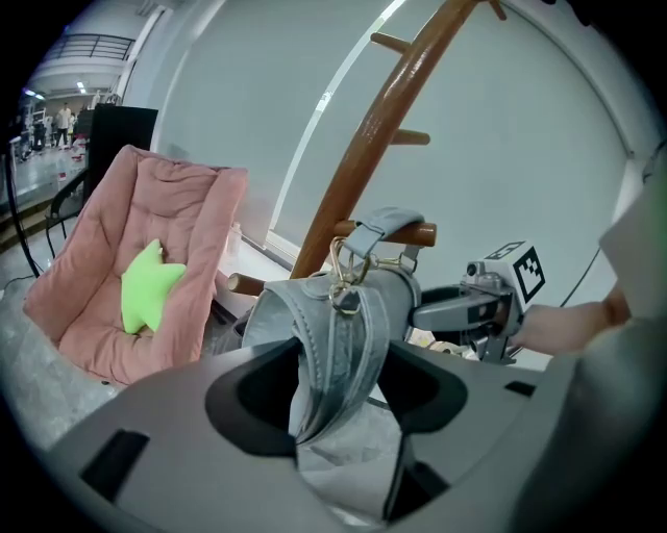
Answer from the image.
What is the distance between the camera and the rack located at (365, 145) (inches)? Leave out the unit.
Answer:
4.6
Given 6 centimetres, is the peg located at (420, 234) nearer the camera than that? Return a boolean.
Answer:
False
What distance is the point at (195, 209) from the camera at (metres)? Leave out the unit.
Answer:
0.480
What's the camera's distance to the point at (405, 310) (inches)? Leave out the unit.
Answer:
5.4
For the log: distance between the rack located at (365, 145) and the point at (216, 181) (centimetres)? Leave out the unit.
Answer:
65.5
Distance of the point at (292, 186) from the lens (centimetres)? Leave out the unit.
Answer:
62.7
